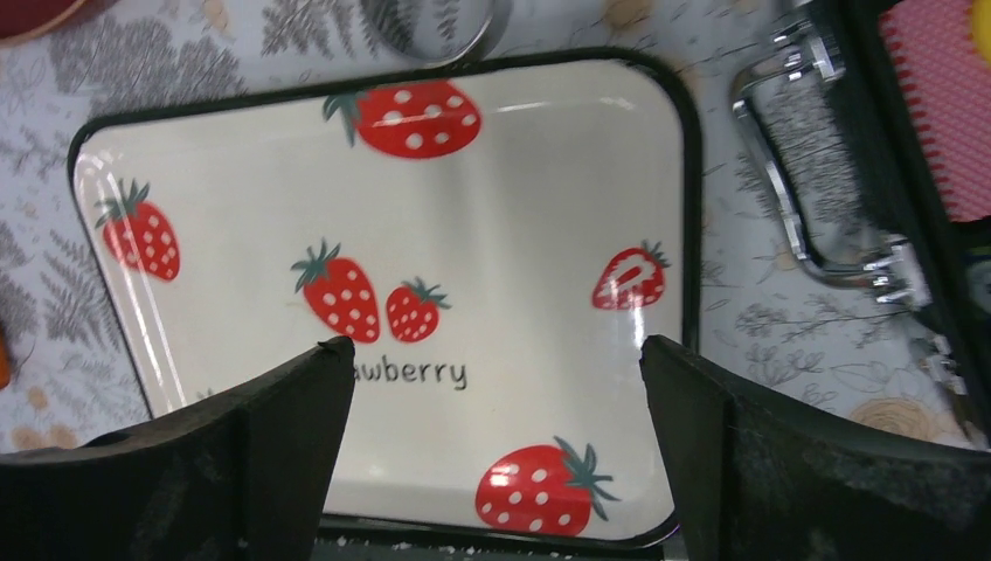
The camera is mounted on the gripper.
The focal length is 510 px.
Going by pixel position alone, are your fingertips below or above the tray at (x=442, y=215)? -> In the 2D image, the fingertips are below the tray at (x=442, y=215).
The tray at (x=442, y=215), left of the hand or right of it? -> left
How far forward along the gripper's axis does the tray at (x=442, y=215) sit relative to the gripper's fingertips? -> Something like 11.7 centimeters.
